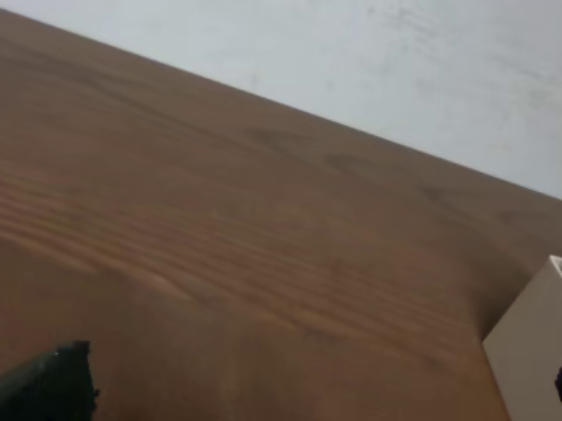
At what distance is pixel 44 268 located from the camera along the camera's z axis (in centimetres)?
30.8

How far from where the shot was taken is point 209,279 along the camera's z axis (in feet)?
1.112

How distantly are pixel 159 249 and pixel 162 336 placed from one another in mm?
74

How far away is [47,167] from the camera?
1.260 feet

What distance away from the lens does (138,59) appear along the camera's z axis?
587mm

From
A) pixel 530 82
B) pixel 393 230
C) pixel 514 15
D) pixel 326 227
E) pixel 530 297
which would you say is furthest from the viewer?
pixel 530 82

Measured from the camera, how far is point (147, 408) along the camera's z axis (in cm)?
25.7

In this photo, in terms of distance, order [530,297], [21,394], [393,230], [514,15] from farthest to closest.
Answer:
[514,15], [393,230], [530,297], [21,394]

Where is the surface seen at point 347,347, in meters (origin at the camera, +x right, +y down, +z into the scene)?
(0.044, 0.090, 0.325)

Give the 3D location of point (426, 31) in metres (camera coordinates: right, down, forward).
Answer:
(0.164, -0.203, 0.536)

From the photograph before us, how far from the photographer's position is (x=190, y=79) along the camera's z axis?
0.586 meters

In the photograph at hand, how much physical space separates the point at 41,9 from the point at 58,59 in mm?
98

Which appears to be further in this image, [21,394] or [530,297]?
[530,297]

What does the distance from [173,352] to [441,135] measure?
0.449 metres

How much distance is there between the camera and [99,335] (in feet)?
0.926

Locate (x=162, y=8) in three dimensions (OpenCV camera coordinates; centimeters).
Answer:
(-13.3, -22.9, 55.7)

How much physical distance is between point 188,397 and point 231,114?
0.347 m

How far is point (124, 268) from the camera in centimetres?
32.6

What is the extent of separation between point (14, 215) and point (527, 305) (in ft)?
1.135

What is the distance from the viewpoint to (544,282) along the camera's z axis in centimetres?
30.9

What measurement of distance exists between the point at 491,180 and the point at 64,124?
1.627ft

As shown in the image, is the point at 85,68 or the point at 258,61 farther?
the point at 258,61
